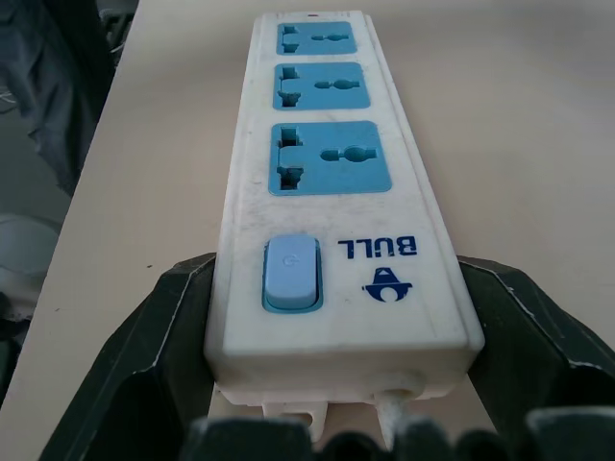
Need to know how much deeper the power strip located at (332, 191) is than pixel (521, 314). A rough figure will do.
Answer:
approx. 3 cm
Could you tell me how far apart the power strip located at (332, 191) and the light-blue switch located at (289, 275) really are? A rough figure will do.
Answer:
approx. 3 cm
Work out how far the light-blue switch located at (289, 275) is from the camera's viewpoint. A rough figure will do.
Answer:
approx. 8 cm
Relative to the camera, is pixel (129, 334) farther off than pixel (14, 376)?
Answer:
no
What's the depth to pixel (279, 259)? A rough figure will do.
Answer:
approx. 8 cm
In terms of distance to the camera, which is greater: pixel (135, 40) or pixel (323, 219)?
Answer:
pixel (135, 40)
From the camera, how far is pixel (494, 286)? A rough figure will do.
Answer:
approx. 7 cm
